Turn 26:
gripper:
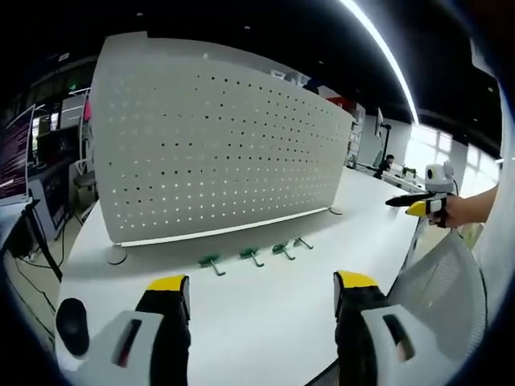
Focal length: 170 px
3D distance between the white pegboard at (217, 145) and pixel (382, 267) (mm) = 481
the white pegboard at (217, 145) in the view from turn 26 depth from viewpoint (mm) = 310
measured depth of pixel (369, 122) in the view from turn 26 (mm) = 4167
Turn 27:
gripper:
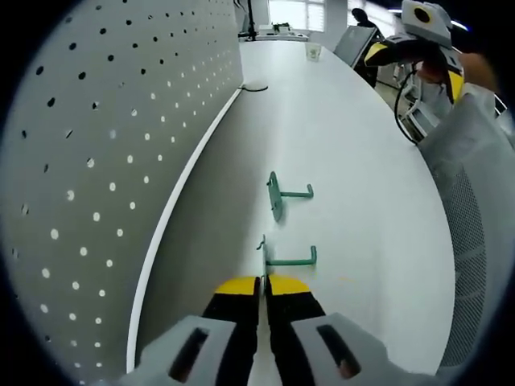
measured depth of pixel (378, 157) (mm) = 186
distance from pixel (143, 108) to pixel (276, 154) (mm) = 150
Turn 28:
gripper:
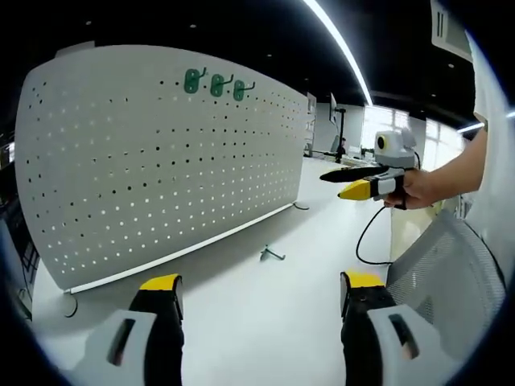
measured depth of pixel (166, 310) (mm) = 61
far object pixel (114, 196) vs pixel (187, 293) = pixel (187, 293)
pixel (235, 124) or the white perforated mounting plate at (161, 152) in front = white perforated mounting plate at (161, 152)
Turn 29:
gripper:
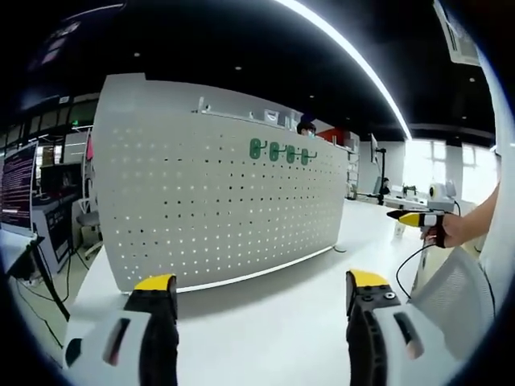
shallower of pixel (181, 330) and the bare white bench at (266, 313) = pixel (181, 330)
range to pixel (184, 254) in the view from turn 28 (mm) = 303
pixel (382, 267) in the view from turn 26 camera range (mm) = 321
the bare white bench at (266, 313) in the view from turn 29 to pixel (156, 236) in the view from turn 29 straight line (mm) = 261
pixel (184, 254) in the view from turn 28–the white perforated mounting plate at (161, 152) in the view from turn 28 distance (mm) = 199
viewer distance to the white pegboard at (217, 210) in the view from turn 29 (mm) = 333
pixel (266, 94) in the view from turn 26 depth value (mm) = 315
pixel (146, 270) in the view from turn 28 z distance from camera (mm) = 241
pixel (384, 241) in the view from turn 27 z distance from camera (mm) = 127
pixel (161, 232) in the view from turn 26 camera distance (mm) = 310
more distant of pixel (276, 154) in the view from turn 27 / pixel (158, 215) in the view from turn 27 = pixel (276, 154) in the view from turn 27
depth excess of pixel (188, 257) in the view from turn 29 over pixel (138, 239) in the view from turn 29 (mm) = 60
